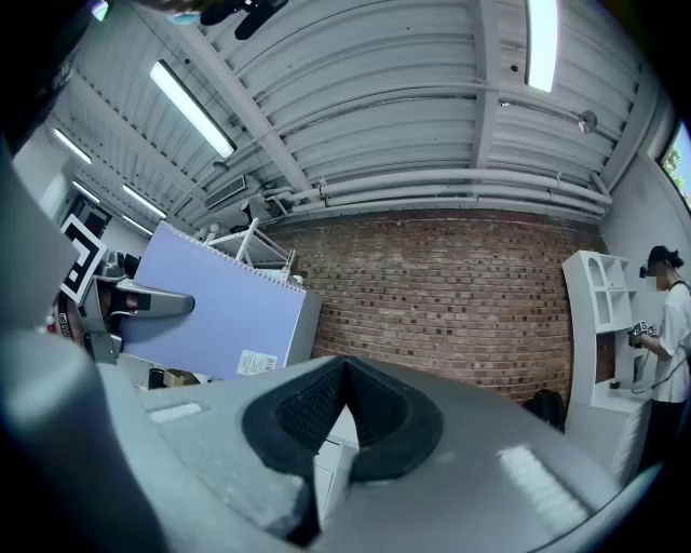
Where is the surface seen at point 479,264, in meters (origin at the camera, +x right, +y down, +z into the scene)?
(1.162, -0.104, 1.163)

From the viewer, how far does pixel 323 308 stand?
4.990ft

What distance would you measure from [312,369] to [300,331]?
3.943 ft

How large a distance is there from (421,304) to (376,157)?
152.8 centimetres

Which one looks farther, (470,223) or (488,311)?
(470,223)

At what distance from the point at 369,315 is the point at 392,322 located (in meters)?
0.197

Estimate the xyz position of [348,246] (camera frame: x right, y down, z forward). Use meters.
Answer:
(0.038, -0.309, 1.694)

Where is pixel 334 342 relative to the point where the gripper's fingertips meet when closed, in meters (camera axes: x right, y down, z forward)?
(-0.084, 0.529, 1.249)

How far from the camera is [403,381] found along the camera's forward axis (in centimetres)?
7.2

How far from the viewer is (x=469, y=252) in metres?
1.234

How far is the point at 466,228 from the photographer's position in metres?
1.317

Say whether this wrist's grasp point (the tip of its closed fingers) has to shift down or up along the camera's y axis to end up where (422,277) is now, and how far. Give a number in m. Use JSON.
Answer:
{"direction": "up", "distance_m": 0.045}

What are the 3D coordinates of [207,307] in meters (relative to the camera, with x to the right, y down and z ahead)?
(-0.184, 0.042, 0.180)

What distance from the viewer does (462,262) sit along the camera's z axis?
1224mm

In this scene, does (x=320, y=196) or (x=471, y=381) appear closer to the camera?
(x=471, y=381)

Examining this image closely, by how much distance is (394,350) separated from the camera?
1.170m

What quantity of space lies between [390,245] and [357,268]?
0.386 metres

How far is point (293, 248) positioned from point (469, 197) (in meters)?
2.022

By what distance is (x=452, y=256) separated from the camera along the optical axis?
1276 mm

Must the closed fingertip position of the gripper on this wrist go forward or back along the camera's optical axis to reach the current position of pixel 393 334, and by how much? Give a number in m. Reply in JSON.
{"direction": "forward", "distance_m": 1.114}

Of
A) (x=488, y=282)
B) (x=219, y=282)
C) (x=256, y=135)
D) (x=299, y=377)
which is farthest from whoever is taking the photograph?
(x=256, y=135)

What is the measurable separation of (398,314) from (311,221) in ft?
5.146

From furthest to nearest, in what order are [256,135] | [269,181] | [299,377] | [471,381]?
[269,181] > [256,135] > [471,381] > [299,377]

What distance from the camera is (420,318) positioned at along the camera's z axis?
3.917ft

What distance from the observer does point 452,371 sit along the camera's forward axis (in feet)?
3.147

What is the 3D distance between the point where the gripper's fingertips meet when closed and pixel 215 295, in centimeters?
18.6

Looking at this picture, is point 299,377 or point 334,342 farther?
point 334,342
